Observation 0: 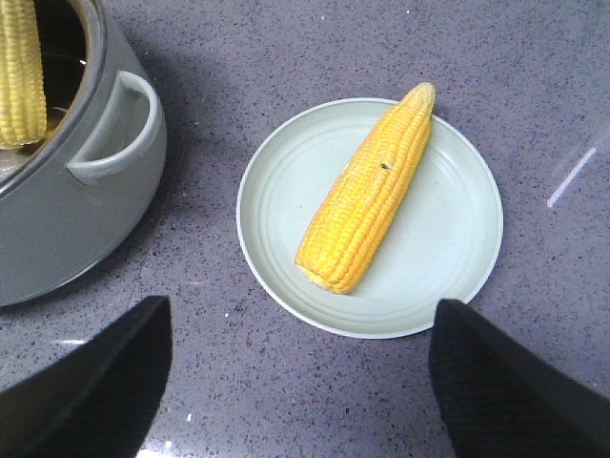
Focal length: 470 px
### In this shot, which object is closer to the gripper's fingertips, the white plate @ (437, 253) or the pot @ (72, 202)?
The pot

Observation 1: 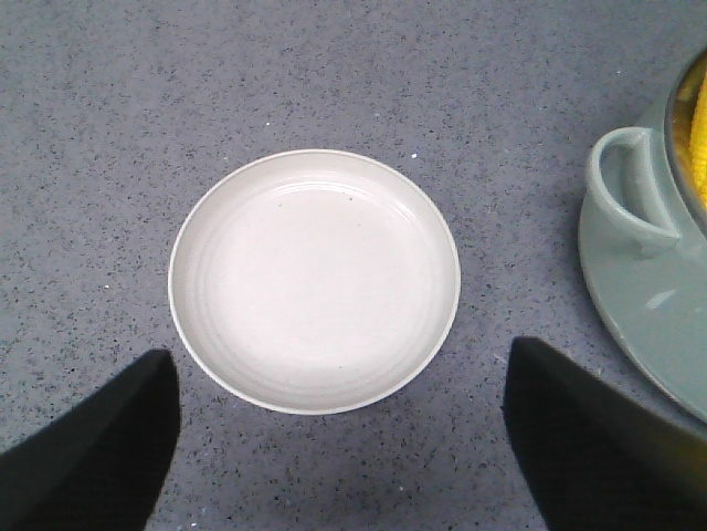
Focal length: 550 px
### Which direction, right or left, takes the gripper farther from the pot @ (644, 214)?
Left

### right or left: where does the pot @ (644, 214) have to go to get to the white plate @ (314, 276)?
Left

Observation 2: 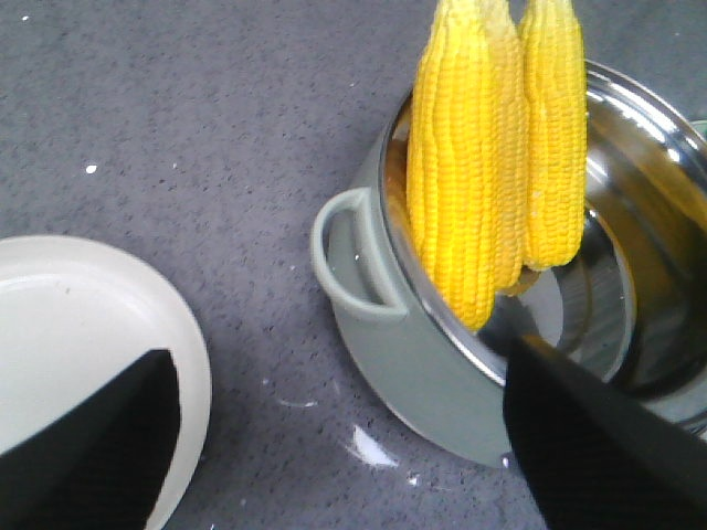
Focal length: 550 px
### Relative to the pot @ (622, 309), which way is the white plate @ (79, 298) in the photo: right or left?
Left

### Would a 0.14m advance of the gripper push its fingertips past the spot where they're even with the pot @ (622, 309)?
No

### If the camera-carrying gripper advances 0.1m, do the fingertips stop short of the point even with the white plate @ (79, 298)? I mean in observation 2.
Yes

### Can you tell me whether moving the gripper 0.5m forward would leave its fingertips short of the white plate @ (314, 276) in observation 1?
No

